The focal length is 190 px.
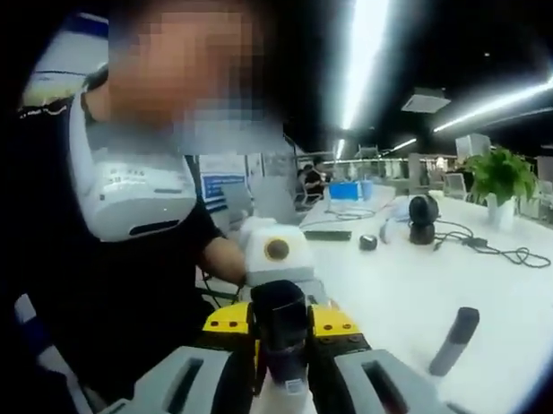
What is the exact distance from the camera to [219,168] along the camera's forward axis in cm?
224.7

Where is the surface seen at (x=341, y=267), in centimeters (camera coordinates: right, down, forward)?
(13.8, 13.0, 37.7)

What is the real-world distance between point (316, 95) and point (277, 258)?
363.4 cm

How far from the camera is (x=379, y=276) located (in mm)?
308

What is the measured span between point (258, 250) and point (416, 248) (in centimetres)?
43.6

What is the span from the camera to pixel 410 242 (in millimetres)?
437

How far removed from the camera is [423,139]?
12.115ft

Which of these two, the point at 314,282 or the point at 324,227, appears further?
the point at 324,227

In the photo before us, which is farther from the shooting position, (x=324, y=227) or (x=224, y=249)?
(x=324, y=227)

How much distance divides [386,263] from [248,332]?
1.247 ft

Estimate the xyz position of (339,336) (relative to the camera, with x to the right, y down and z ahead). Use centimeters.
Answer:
(2.7, 5.7, 6.6)

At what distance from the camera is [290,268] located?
19.2 cm

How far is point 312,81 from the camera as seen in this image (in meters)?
2.588

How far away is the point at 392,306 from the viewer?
0.216 meters

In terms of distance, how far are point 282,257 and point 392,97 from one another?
159.99 inches

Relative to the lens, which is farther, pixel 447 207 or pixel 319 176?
pixel 319 176

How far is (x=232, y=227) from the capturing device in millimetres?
2156
